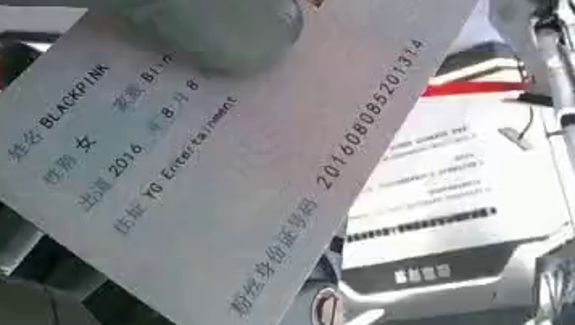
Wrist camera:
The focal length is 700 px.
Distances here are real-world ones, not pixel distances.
est. distance the point at <501, 235> to the point at <395, 181> = 4.7 ft
distance from the point at <393, 206> to the point at <522, 164> = 5.4 ft
the point at <522, 164> z-depth = 27.3 ft
the point at <429, 174> distance from lens = 28.4 ft
the point at <429, 174>–the point at <450, 152> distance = 1.3 ft
sensor-to-point at <393, 206> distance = 29.0 ft
